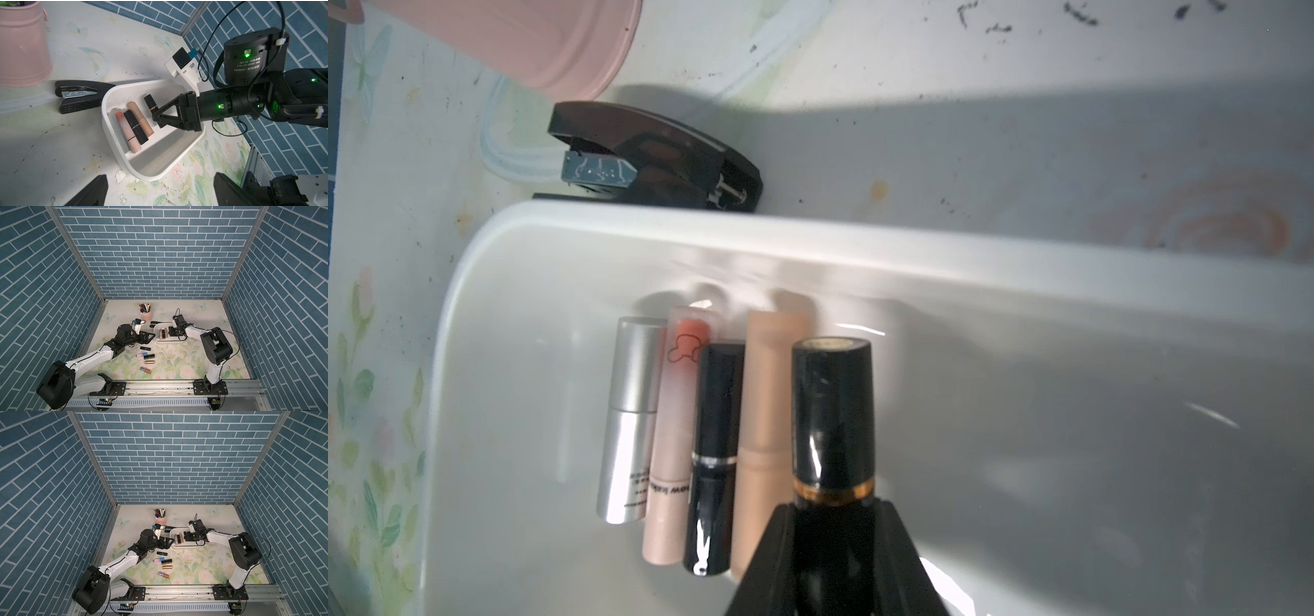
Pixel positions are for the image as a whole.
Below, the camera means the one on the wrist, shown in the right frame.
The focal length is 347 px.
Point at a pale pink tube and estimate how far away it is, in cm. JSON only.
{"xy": [674, 427], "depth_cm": 12.8}
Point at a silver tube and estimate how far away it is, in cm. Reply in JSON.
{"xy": [632, 416], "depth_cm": 13.6}
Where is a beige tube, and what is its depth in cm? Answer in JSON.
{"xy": [765, 427], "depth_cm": 10.3}
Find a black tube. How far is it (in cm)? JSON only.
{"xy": [715, 453], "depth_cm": 11.3}
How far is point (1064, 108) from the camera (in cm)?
9.7
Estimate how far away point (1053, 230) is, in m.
0.097
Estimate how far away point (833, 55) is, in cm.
12.7
